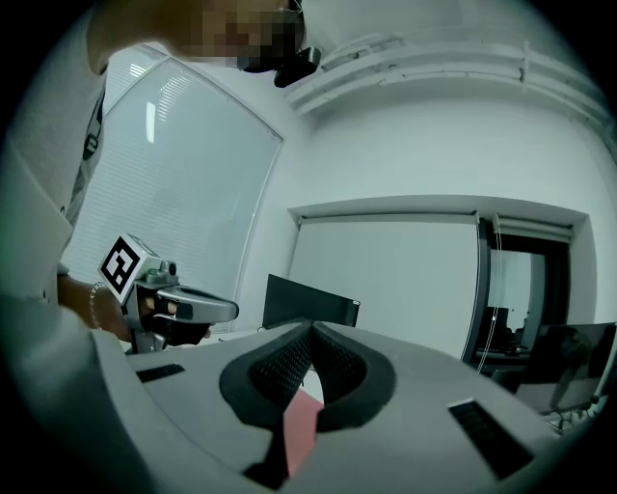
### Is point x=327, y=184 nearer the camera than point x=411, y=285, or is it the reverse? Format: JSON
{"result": "point x=411, y=285"}

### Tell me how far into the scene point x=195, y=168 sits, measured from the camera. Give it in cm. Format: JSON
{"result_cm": 71.8}

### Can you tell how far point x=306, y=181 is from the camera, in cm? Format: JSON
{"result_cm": 126.3}

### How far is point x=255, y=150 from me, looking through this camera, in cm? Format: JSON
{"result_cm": 102.4}

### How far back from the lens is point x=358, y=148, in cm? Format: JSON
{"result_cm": 102.1}

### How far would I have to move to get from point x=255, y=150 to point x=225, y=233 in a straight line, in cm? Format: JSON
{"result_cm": 71.4}

